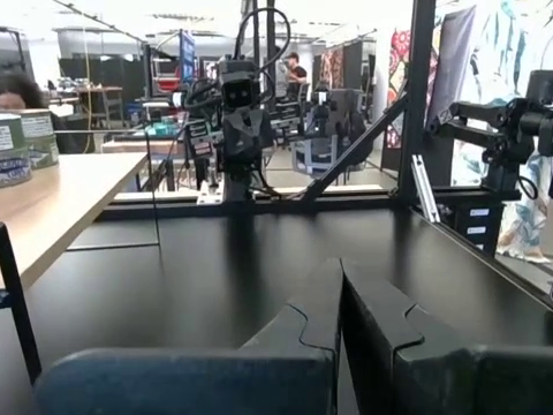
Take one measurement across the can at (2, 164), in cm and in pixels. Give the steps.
True span ≈ 3.3 cm
Opposite edges: (1, 152), (6, 186)
Span in pixels = sqrt((6 - 1)^2 + (186 - 152)^2) = 34 px
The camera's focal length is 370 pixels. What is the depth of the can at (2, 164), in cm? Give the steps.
Depth = focal length * true span / span in pixels = 370 * 3.3 / 34 = 35.9 cm
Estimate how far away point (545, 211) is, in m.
2.50
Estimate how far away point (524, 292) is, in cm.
46.5
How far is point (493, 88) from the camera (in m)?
2.69
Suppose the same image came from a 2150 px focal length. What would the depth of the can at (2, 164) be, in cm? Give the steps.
Depth = focal length * true span / span in pixels = 2150 * 3.3 / 34 = 208.7 cm
